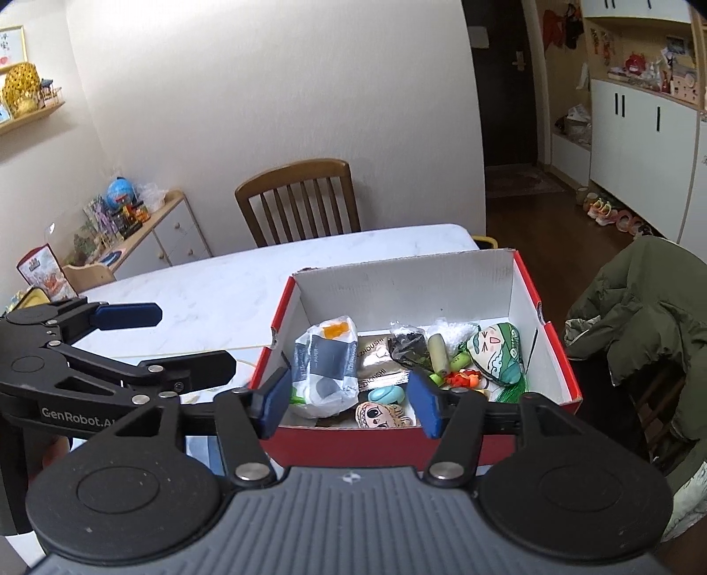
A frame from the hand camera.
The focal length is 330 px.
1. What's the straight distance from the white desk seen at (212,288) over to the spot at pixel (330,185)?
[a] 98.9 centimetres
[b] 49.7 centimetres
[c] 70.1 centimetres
[c]
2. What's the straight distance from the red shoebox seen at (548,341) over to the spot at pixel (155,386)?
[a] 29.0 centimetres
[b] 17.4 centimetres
[a]
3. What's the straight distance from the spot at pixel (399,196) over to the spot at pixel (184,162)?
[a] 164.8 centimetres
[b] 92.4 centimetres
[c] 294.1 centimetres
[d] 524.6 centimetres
[b]
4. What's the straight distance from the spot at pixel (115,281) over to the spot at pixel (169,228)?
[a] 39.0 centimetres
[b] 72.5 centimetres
[a]
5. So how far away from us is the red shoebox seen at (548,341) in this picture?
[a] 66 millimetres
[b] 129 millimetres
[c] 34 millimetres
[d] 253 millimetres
[d]
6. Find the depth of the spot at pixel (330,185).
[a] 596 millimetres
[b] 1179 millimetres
[b]
